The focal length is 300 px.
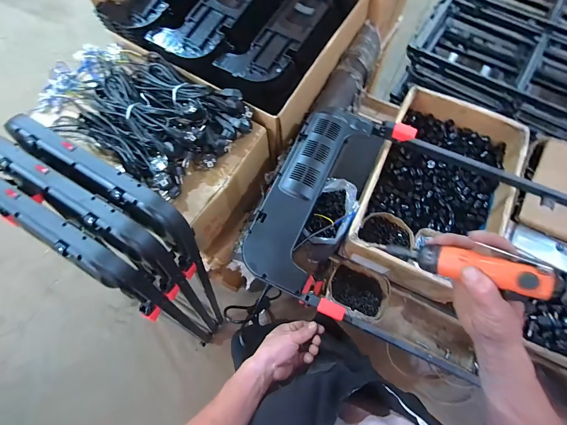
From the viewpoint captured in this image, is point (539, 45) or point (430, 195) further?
point (539, 45)

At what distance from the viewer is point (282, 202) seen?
2.350 ft

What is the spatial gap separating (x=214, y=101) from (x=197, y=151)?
126 mm

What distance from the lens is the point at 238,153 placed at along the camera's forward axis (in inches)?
29.06

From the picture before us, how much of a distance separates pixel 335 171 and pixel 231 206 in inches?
16.72

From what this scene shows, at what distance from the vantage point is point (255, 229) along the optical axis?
27.20 inches

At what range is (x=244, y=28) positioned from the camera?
86.0 cm

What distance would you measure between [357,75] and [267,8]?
0.325 m

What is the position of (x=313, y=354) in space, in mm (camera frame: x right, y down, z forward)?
(59, 283, 596)

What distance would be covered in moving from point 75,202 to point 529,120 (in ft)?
5.862

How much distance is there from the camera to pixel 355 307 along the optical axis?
2.654 feet

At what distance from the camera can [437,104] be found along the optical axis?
2.895 feet

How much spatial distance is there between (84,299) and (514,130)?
193.2cm

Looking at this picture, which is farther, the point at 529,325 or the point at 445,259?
the point at 529,325

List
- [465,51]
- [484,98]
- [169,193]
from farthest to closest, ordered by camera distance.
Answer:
[465,51] → [484,98] → [169,193]

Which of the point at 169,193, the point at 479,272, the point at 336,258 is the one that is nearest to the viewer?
the point at 479,272

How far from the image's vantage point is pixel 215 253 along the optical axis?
919mm

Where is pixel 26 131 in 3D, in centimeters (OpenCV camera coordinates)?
(-53.3, -16.8, 61.9)

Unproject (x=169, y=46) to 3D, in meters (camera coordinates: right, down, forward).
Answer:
(-0.290, -0.423, 0.761)

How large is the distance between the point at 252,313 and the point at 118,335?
1186 millimetres

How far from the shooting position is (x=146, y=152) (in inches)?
28.12

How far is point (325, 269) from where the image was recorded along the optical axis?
2.892 feet

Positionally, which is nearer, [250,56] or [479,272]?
[479,272]
